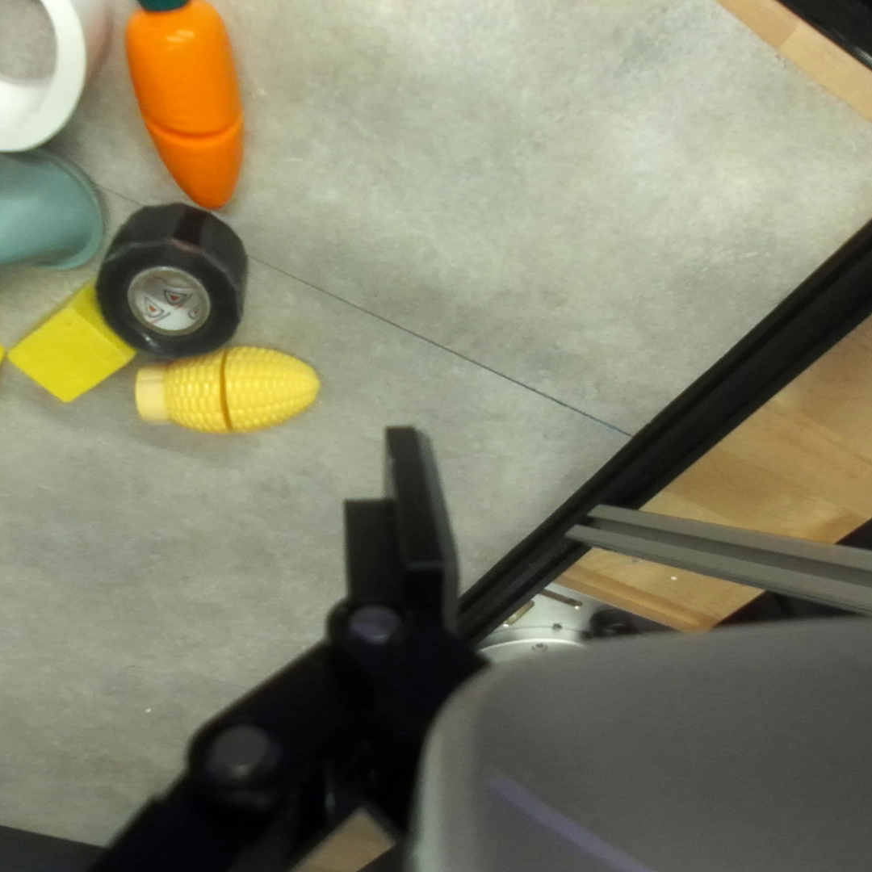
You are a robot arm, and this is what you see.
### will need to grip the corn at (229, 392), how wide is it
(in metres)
0.035 m.

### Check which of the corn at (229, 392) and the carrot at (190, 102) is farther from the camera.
The corn.

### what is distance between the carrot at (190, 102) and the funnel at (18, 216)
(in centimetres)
8.5 cm.

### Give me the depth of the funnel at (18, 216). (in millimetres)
320 mm.

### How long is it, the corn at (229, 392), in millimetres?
79 mm.

